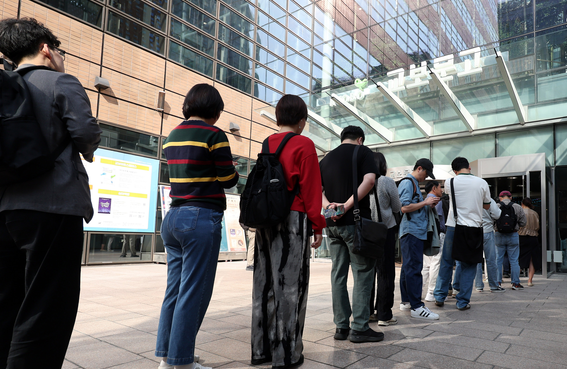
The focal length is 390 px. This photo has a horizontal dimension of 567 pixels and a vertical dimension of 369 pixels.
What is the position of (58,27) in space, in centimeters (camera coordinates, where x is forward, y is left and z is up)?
(1090, 593, 413)

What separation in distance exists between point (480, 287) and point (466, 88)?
645 cm

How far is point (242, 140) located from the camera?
53.9 ft

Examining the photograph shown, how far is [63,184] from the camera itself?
1.73 meters

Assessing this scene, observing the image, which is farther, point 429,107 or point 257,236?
point 429,107

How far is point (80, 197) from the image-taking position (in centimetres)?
178

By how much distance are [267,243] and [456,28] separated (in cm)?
1453

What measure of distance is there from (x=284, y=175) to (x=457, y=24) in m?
14.4

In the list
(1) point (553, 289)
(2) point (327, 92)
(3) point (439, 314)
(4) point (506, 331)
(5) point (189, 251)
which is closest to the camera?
(5) point (189, 251)

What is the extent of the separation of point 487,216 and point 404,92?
6.65 m

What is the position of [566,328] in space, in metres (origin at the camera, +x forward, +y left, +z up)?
(3.64, -2.78, -1.41)

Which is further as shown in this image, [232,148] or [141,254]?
[232,148]

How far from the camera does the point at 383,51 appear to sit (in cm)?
1631

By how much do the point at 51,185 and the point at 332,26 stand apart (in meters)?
18.8

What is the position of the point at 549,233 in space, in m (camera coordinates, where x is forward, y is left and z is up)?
(10.11, -7.15, -1.33)

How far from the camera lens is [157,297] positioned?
548cm

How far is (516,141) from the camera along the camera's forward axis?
11.5 metres

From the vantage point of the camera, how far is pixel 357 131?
11.7ft

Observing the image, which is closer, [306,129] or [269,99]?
[306,129]

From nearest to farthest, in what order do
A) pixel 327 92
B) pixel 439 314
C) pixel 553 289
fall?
pixel 439 314, pixel 553 289, pixel 327 92

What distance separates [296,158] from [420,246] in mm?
2532

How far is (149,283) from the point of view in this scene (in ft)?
23.7

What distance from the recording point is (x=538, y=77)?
33.8 feet
